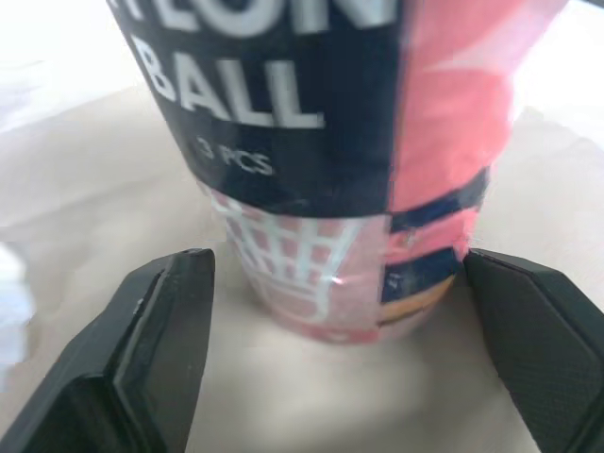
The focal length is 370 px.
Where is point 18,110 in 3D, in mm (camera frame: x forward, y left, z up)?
(157, 122, 50)

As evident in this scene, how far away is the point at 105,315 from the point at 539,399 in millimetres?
81

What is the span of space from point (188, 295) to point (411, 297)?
0.153 ft

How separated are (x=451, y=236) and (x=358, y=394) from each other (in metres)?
0.042

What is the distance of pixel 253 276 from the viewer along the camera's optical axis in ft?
0.268

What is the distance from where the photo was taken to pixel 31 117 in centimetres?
15.4

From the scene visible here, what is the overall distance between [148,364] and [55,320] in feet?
0.173

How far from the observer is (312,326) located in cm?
8.3

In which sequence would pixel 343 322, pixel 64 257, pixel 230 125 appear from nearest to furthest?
pixel 230 125, pixel 343 322, pixel 64 257

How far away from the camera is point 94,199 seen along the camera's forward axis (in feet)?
0.398

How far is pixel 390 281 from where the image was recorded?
7.1 centimetres

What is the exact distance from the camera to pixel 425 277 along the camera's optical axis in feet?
0.249

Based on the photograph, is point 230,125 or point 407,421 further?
point 407,421

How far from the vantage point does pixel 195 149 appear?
0.063 m

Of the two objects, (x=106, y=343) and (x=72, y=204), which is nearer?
(x=106, y=343)

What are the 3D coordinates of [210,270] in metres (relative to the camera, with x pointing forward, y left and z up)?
(0.086, 0.022, -0.010)

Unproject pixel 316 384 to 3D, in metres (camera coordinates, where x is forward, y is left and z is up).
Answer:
(0.087, -0.003, -0.037)

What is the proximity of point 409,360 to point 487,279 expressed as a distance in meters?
0.026

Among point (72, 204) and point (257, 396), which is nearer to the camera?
point (257, 396)

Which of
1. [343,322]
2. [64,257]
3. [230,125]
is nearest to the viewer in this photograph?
[230,125]

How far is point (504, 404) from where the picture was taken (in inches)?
3.22

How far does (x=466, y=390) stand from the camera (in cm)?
8.4
